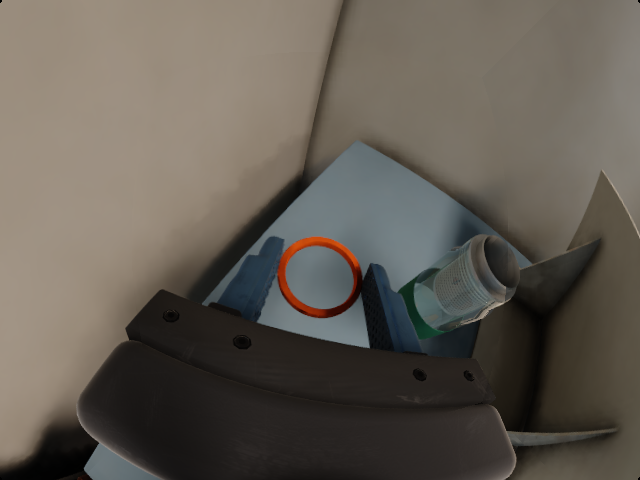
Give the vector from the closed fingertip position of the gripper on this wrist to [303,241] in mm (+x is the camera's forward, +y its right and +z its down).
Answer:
(7, -14, -14)

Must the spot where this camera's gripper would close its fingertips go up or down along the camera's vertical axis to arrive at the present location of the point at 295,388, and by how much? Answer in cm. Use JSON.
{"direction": "down", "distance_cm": 1.8}

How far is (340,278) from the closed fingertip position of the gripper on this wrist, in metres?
0.147

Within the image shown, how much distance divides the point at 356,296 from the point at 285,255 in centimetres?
5.2

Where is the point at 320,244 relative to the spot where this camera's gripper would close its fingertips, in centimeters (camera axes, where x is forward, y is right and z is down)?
(1.2, -0.2, -1.2)

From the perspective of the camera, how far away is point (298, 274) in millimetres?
286

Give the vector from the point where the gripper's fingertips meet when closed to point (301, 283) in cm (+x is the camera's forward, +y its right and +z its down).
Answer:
(12.9, -2.5, 3.6)

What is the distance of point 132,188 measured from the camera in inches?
7.90

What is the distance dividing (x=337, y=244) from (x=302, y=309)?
0.170ft

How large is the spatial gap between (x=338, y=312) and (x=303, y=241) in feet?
0.170

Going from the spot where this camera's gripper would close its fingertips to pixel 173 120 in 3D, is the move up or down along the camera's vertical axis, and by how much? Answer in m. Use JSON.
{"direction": "up", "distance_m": 0.144}

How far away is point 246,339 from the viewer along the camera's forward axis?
0.182 ft

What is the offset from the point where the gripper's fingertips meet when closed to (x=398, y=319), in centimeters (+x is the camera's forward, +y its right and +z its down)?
(-5.1, 3.3, 2.1)

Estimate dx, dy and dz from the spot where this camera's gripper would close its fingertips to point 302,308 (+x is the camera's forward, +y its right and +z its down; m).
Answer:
(-0.017, -0.013, 0.024)

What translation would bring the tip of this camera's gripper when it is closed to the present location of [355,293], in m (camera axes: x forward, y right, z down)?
(-0.005, 0.020, 0.018)

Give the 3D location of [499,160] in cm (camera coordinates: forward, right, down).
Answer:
(34.4, 33.6, -14.9)

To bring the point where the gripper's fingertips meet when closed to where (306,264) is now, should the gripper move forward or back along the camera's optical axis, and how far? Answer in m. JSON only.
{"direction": "forward", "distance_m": 0.143}

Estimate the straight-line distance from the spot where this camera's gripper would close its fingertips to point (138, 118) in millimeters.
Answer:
218

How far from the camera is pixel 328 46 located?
352 millimetres

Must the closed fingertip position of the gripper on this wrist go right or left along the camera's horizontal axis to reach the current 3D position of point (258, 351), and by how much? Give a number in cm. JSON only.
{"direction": "left", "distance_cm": 1.8}
